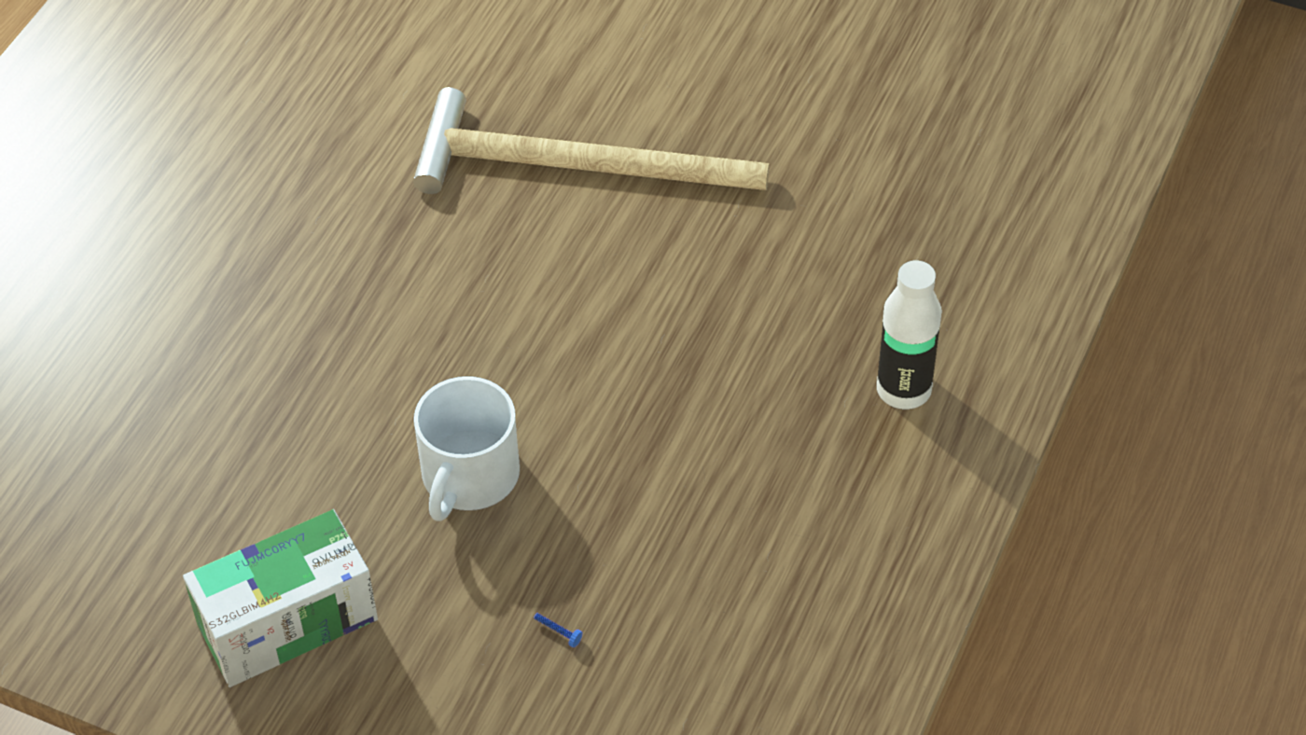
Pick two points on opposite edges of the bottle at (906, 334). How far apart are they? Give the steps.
Real span: about 4.7 cm
Endpoints: (881, 331), (938, 338)
Apparent span = sqrt((938 - 881)^2 + (338 - 331)^2) = 57 px
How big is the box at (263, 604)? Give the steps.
Real span: about 13.6 cm
Endpoints: (202, 633), (362, 560)
Apparent span = sqrt((362 - 202)^2 + (633 - 560)^2) = 176 px
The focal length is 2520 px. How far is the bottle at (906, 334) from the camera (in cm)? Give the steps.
Depth = focal length * real span / apparent span = 2520 * 4.7 / 57 = 207.8 cm
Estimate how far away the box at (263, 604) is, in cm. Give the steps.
Depth = focal length * real span / apparent span = 2520 * 13.6 / 176 = 194.7 cm
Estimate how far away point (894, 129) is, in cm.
235.4
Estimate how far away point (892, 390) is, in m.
2.140
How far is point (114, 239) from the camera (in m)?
2.281
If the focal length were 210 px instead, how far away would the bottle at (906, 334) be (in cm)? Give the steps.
Depth = focal length * real span / apparent span = 210 * 4.7 / 57 = 17.3 cm
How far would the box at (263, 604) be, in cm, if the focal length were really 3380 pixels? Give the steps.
Depth = focal length * real span / apparent span = 3380 * 13.6 / 176 = 261.2 cm
